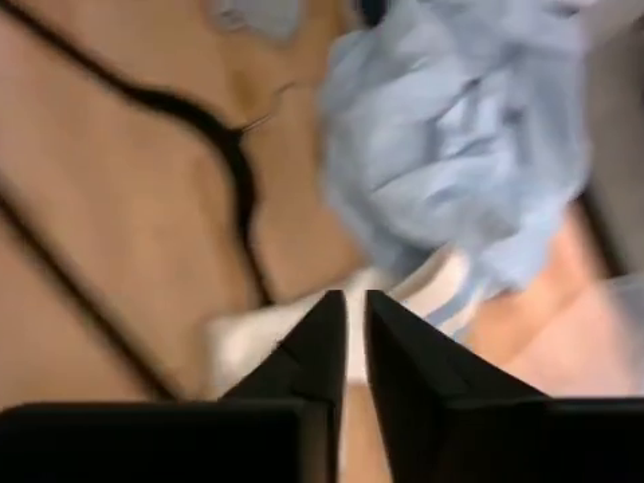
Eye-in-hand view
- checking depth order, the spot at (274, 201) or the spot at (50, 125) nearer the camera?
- the spot at (50, 125)
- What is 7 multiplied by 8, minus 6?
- 7 multiplied by 8, minus 6, is 50.
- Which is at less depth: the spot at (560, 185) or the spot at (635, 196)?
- the spot at (560, 185)
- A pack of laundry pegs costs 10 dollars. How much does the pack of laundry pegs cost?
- 10 dollars
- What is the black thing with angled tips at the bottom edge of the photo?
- It is the gripper.
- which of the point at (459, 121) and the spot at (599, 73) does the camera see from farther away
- the spot at (599, 73)
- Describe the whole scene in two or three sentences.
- A blurry close-up shows a warm brown surface with a soft white item near a black gripper. A large, rumpled pale blue-grey item lies beyond it, and a curved black cord-like strip and a dark line run along the left side.
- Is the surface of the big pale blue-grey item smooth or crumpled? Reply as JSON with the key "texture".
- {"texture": "crumpled"}
